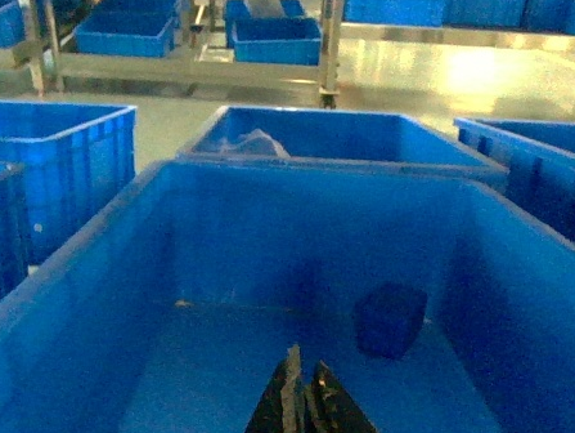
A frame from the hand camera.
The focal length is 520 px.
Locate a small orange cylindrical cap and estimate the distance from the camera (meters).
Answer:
Can't see any small orange cylindrical cap.
Give the pixel coordinates of a large blue bin.
Answer:
<28, 316>
